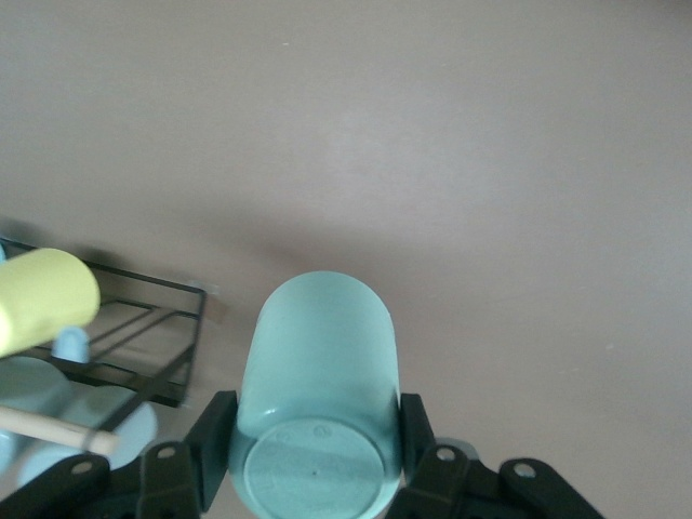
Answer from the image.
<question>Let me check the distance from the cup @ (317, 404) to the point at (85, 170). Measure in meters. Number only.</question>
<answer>0.403</answer>
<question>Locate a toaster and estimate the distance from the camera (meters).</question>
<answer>no toaster in view</answer>
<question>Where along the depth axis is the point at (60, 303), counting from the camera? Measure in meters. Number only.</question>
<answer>0.313</answer>
